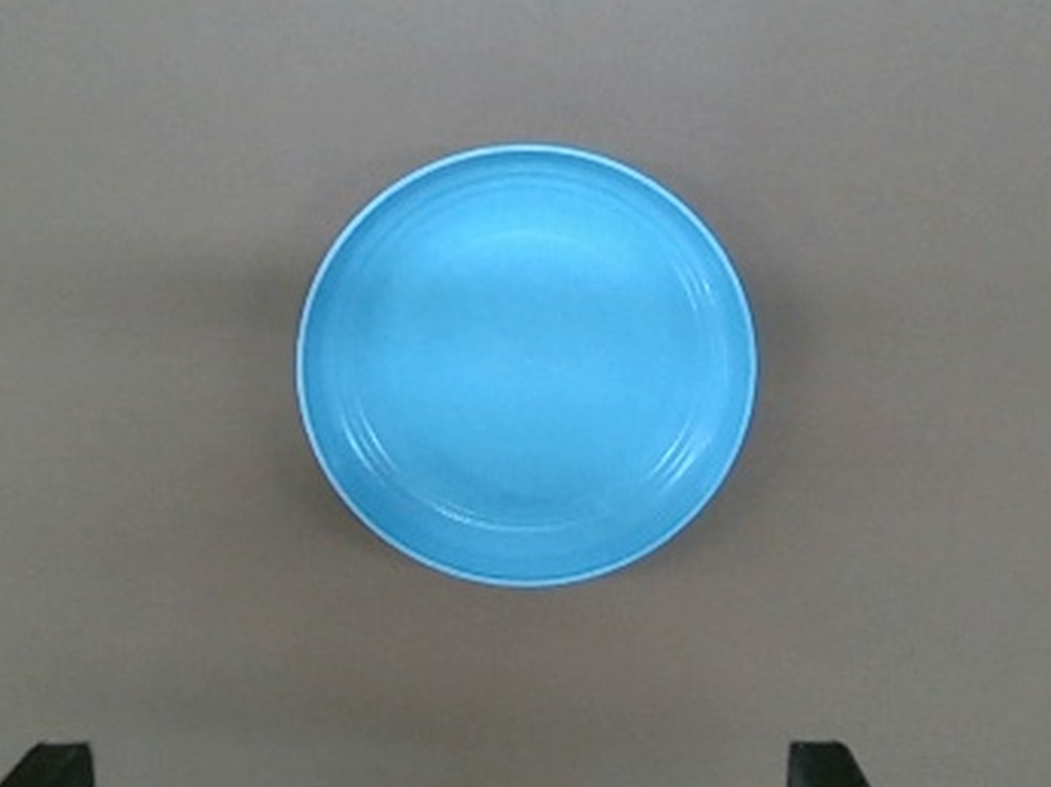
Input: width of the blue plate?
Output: About 196 mm
